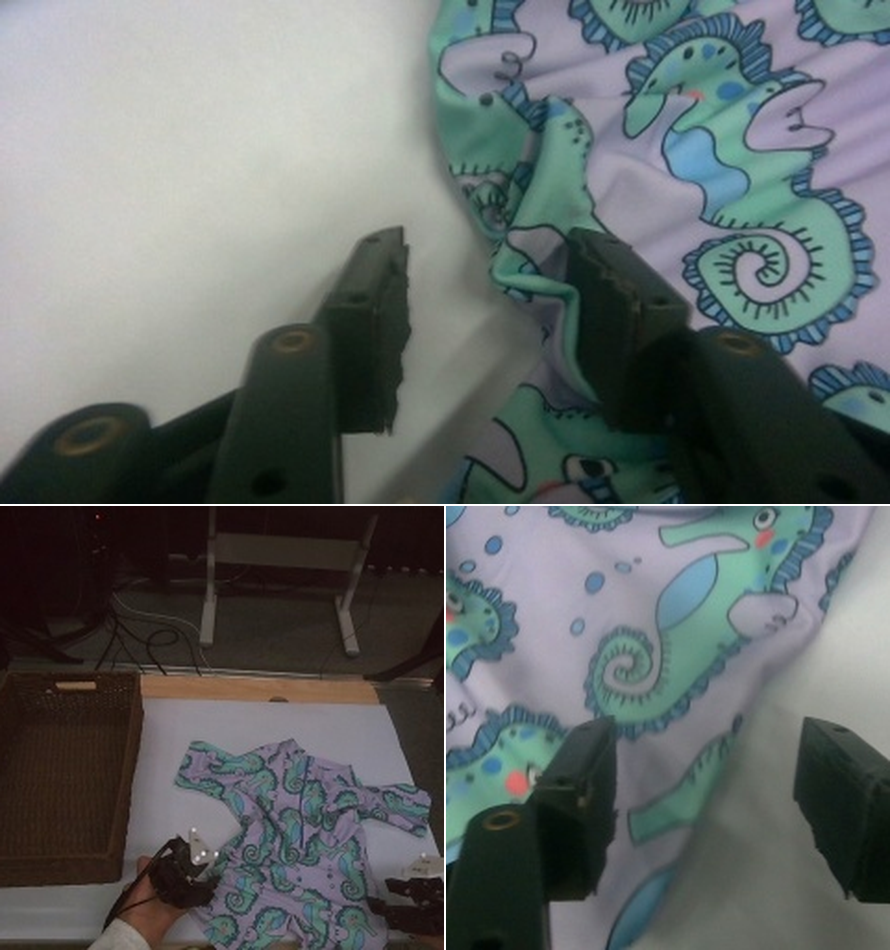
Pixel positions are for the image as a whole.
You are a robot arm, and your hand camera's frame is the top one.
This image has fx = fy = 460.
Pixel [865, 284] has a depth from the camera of 10.4 cm.
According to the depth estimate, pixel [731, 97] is 12.2 cm from the camera.
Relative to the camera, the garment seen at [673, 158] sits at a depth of 11.6 cm.
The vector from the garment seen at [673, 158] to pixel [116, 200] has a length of 14.4 cm.
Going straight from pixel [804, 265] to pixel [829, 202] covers 2.0 cm.
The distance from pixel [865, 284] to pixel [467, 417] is 9.7 cm.
